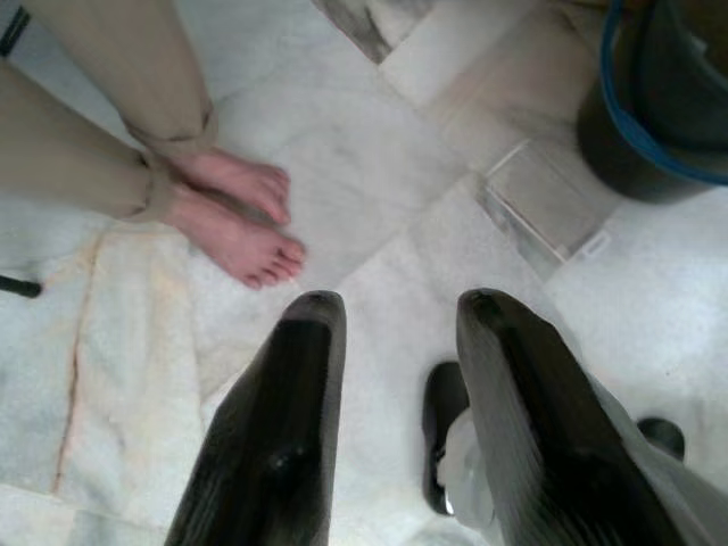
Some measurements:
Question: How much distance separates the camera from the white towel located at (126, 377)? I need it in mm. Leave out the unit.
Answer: 683

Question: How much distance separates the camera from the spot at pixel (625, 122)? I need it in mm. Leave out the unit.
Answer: 530

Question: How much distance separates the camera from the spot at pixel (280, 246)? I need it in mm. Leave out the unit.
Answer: 681

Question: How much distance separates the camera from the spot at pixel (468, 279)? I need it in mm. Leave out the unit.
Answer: 678

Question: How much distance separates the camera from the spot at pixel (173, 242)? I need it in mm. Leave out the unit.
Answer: 715

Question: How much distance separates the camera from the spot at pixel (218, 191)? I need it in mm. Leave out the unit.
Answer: 690

